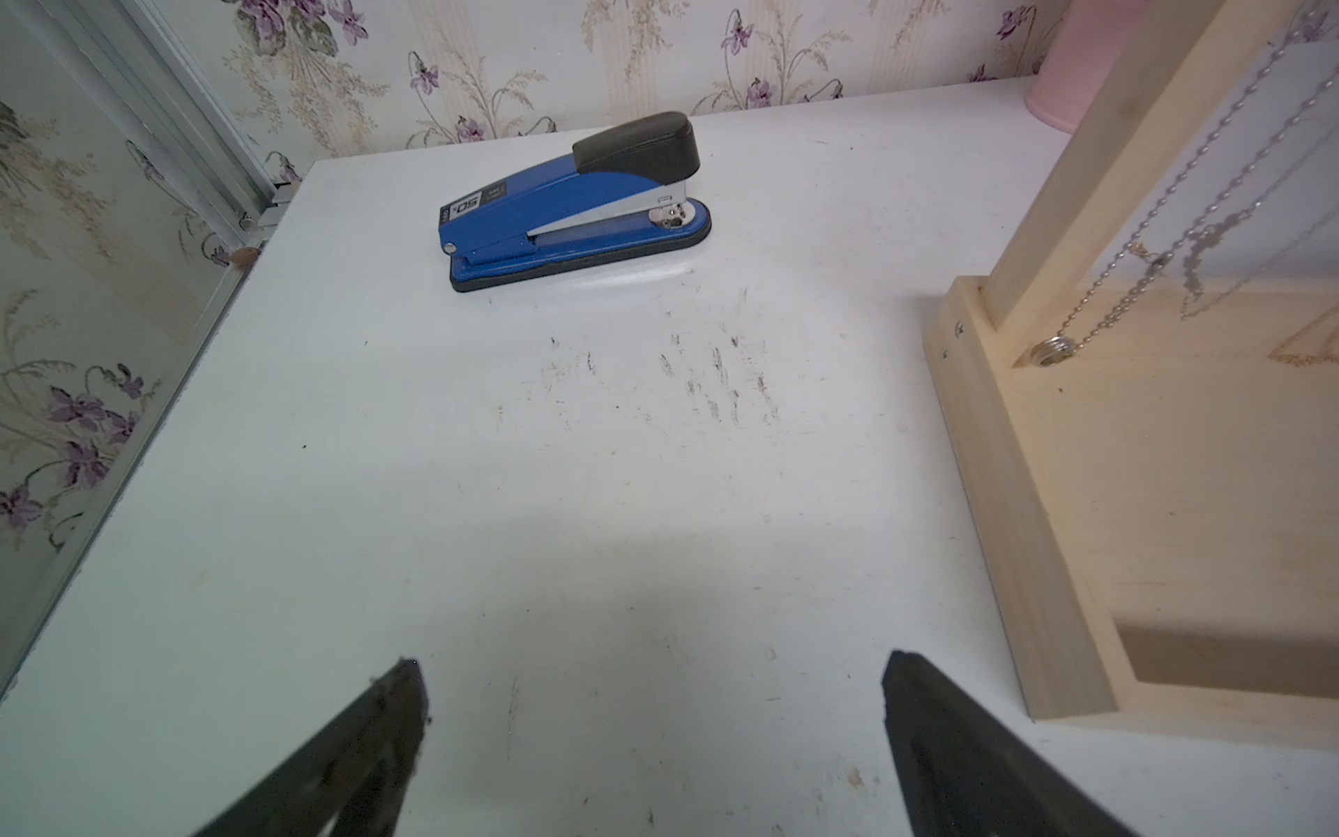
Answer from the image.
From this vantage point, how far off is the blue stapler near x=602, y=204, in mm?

Seen from the camera, the blue stapler near x=602, y=204 lies at a depth of 257 mm.

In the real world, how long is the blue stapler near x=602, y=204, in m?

At its longest, the blue stapler near x=602, y=204 measures roughly 0.135 m.

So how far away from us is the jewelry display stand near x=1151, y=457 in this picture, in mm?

Measured from the camera, the jewelry display stand near x=1151, y=457 is 184 mm away.

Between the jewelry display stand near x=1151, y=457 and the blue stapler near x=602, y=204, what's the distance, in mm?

Measured point to point, the jewelry display stand near x=1151, y=457 and the blue stapler near x=602, y=204 are 267 mm apart.

